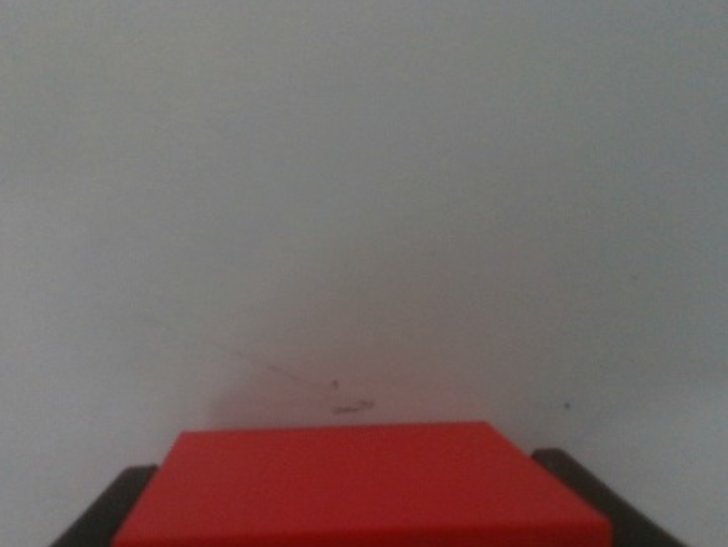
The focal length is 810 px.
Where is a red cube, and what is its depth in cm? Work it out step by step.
Position in the image: (389, 531)
Opposite edges: (119, 530), (610, 530)
Apparent size = 610 - 119 = 491 px
Actual size ≈ 5.5 cm
Distance from the camera = focal length * actual size / apparent size = 810 * 5.5 / 491 = 9.1 cm
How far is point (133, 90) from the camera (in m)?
0.13
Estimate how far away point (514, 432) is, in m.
0.13
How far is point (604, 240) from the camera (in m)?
0.13
